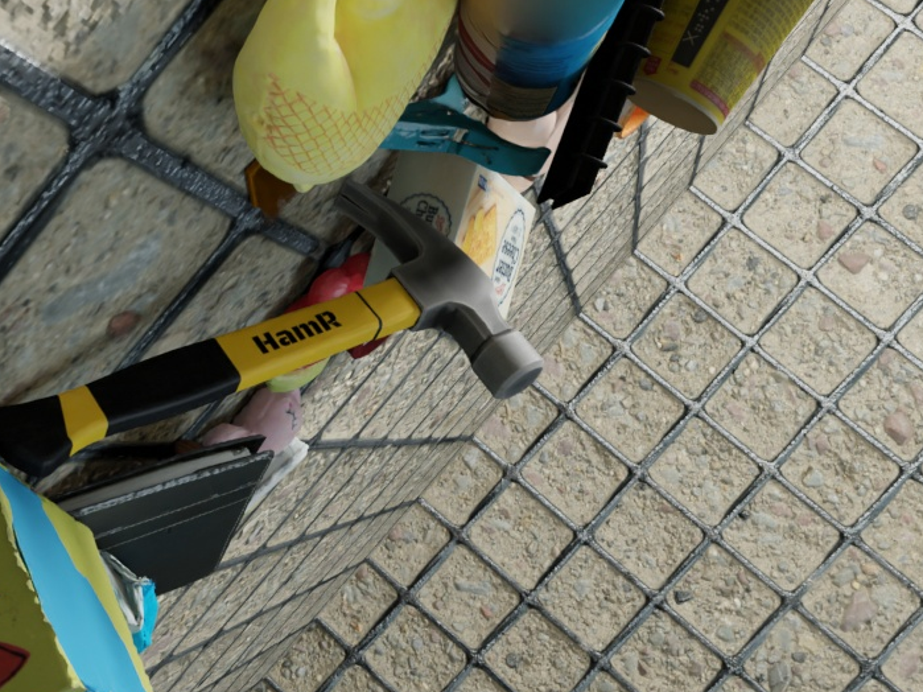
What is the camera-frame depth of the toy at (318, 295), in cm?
86.9
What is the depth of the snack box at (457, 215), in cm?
89.2
